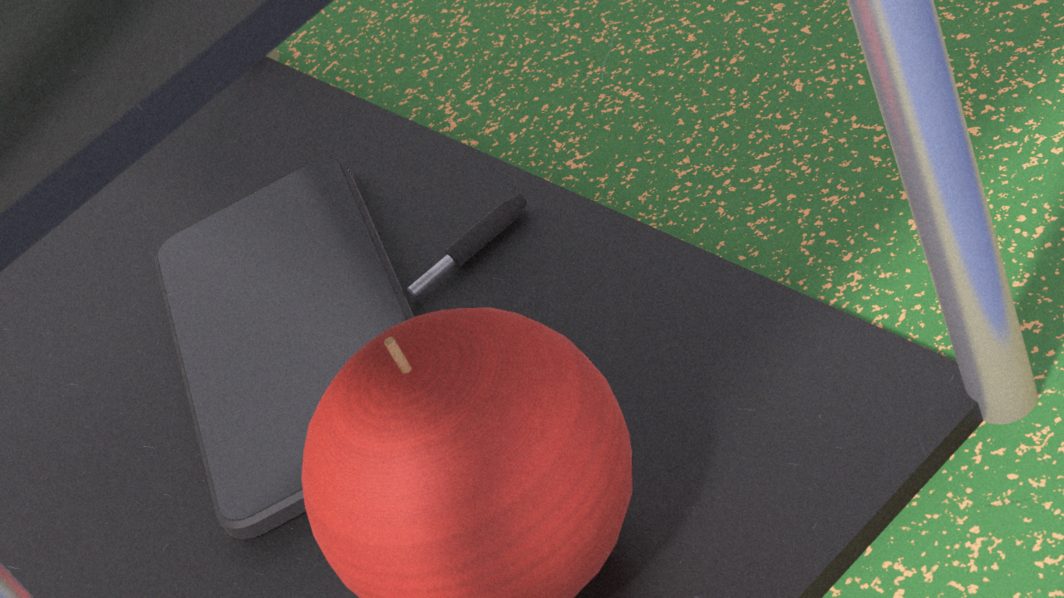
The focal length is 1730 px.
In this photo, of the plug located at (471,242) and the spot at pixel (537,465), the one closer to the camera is the spot at pixel (537,465).
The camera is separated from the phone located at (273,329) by 552 mm.
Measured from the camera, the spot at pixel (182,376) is 566 mm away.
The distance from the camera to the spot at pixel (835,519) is 428 mm.
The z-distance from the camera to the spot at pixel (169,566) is 504 mm.
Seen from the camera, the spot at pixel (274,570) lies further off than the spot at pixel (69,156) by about 231 mm.
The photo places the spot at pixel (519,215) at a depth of 561 mm.
